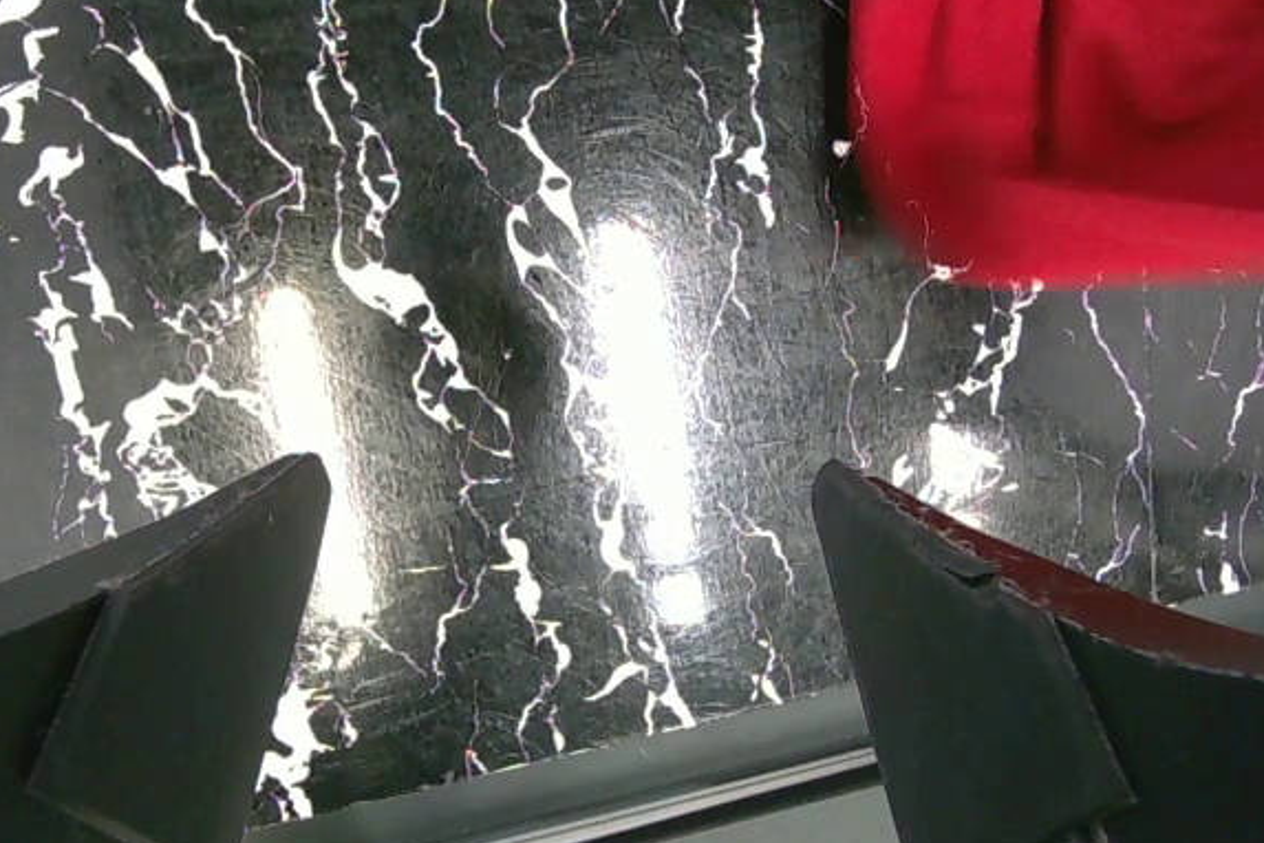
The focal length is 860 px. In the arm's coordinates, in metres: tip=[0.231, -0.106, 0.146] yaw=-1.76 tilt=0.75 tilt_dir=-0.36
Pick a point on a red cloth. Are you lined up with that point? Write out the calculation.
Red cloth: at (1066, 20)
Where the gripper would land if it went straight down: (509, 375)
Error right in the picture ≈ 0.177 m
Error up in the picture ≈ 0.116 m
Picture right, in the arm's axes = (cos(yaw), sin(yaw)) = (cos(-1.76), sin(-1.76)) = (-0.188, -0.982)
Picture up, in the arm's axes = (-sin(yaw), cos(yaw)) = (0.982, -0.188)
Move = error right · picture right + error up · picture up = 0.177 · (-0.188, -0.982) + 0.116 · (0.982, -0.188) = (0.081, -0.196) m
Goal = tip + move = (0.231, -0.106) + (0.081, -0.196) = (0.312, -0.302) m
Length of the move = √(0.081² + (-0.196)²) = 0.212 m
Lined up (within 0.02 m)? 0.212 ≥ 0.02, so no
